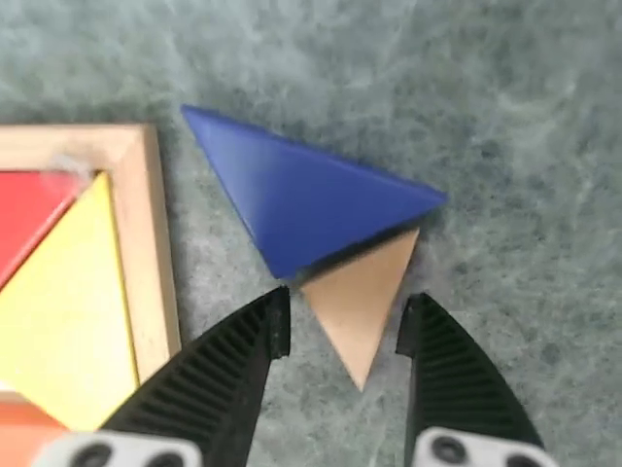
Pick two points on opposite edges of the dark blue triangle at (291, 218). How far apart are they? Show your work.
Actual size ≈ 3.4 cm
Endpoints: (272, 273), (315, 149)
Size in the image = √((315 - 272)² + (273 - 149)²) = 131 px
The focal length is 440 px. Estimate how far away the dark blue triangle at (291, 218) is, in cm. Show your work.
Depth = focal length × actual size / size in the image = 440 × 3.4 / 131 = 11.4 cm
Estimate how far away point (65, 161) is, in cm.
10.8
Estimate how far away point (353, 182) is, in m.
0.107
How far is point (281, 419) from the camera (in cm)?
13.8
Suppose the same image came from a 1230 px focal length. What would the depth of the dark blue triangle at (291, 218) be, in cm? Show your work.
Depth = focal length × actual size / size in the image = 1230 × 3.4 / 131 = 31.9 cm
